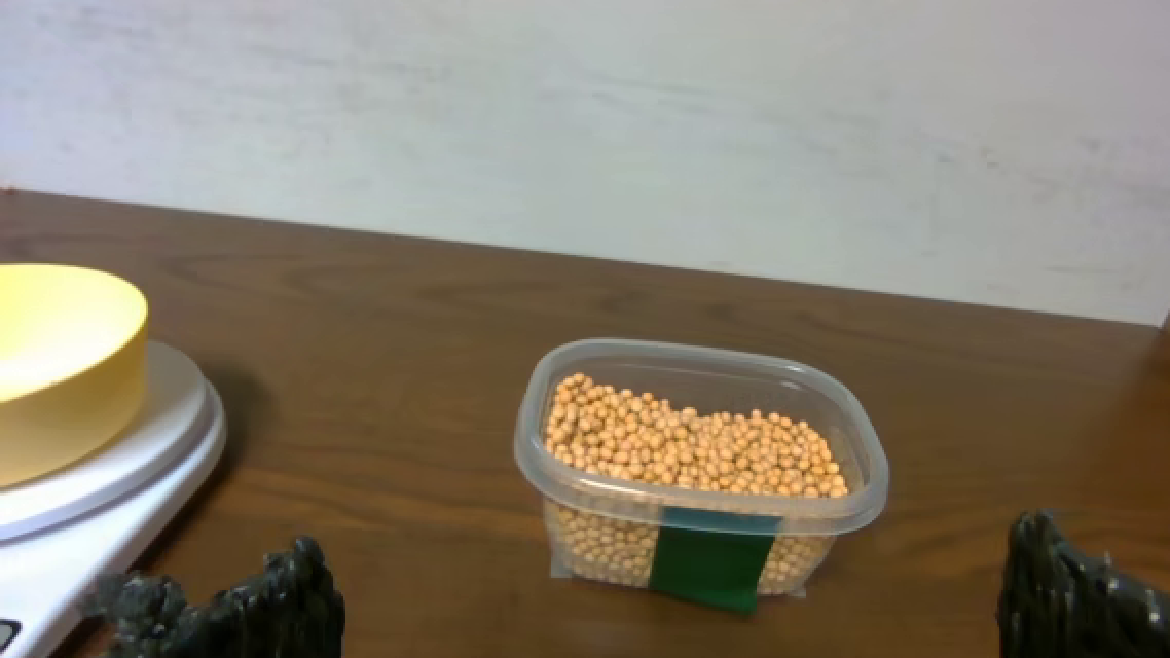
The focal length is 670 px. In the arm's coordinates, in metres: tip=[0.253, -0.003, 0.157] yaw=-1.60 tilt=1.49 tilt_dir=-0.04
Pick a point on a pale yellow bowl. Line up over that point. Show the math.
Pale yellow bowl: pixel (70, 307)
Where the gripper would land: below the picture
Offset right in the picture ≈ -0.258 m
Offset up in the picture ≈ 0.209 m
Picture right, in the arm's axes = (cos(yaw), sin(yaw)) = (cos(-1.60), sin(-1.60)) = (-0.029, -1.000)
Picture up, in the arm's axes = (-sin(yaw), cos(yaw)) = (1.000, -0.029)
Move = offset right × picture right + offset up × picture up = -0.258 × (-0.029, -1.000) + 0.209 × (1.000, -0.029) = (0.216, 0.252) m
Goal = tip + move = (0.253, -0.003) + (0.216, 0.252) = (0.469, 0.249) m
Distance to move = √(0.216² + 0.252²) = 0.332 m
Lined up before the move (within 0.02 m)? 0.332 ≥ 0.02, so no
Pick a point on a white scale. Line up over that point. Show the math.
White scale: pixel (89, 513)
Where the gripper would land: below the picture
Offset right in the picture ≈ -0.210 m
Offset up in the picture ≈ 0.134 m
Picture right, in the arm's axes = (cos(yaw), sin(yaw)) = (cos(-1.60), sin(-1.60)) = (-0.029, -1.000)
Picture up, in the arm's axes = (-sin(yaw), cos(yaw)) = (1.000, -0.029)
Move = offset right × picture right + offset up × picture up = -0.210 × (-0.029, -1.000) + 0.134 × (1.000, -0.029) = (0.140, 0.206) m
Goal = tip + move = (0.253, -0.003) + (0.140, 0.206) = (0.393, 0.203) m
Distance to move = √(0.140² + 0.206²) = 0.249 m
Lined up before the move (within 0.02 m)? 0.249 ≥ 0.02, so no
